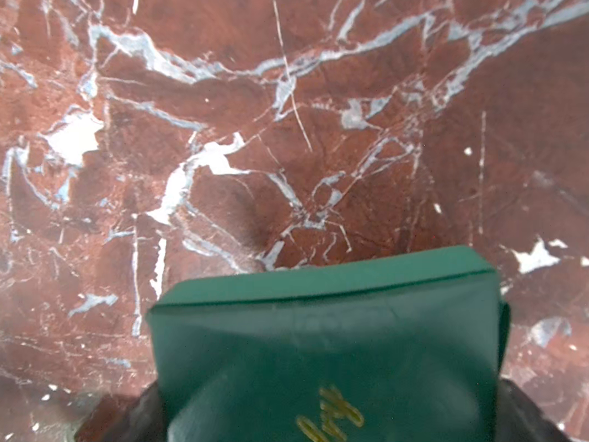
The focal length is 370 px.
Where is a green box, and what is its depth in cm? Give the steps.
Pixel: (329, 372)
Opposite edges: (158, 379), (496, 379)
Apparent span = 496 - 158 = 338 px
Actual span: about 7.7 cm
Depth = focal length * actual span / apparent span = 370 * 7.7 / 338 = 8.4 cm
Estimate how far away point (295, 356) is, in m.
0.084
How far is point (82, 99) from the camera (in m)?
0.128
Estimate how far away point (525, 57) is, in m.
0.108
